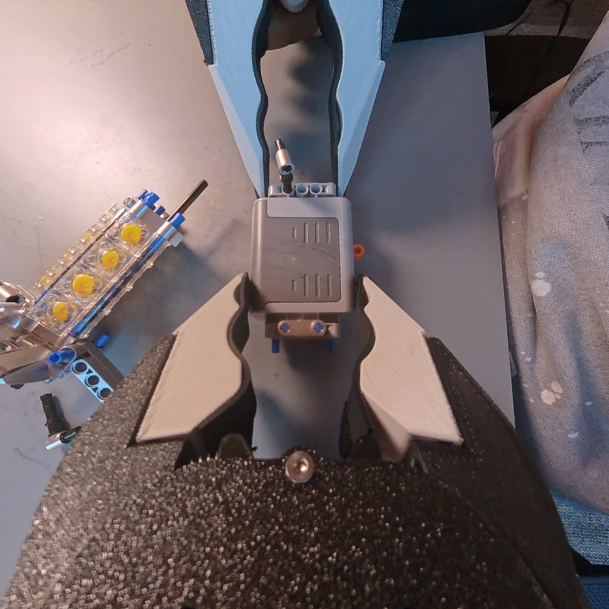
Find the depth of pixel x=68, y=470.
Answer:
about 5.4 centimeters
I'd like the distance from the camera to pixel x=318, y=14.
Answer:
about 12.3 centimeters
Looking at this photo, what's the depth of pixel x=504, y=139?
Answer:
about 20.1 centimeters
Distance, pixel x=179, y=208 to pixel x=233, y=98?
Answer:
about 6.5 centimeters
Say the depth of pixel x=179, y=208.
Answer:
about 15.3 centimeters
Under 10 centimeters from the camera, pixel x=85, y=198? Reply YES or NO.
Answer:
NO
